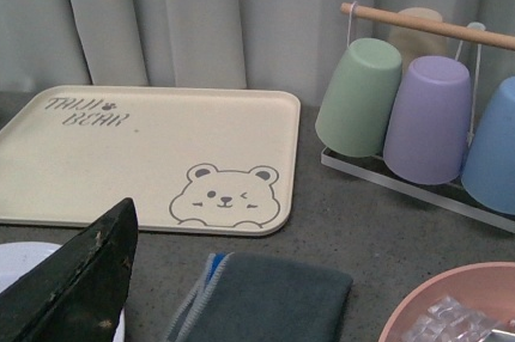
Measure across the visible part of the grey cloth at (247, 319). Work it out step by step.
Actual size ≈ 13.4 cm
Edges: (175, 319), (340, 319)
Apparent size = 340 - 175 = 165 px
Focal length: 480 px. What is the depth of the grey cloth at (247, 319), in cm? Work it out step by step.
Depth = focal length × actual size / apparent size = 480 × 13.4 / 165 = 39.0 cm
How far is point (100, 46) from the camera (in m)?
0.664
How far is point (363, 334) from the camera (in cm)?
38.0
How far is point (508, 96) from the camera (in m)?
0.392
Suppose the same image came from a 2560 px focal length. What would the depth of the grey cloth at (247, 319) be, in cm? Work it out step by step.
Depth = focal length × actual size / apparent size = 2560 × 13.4 / 165 = 207.9 cm
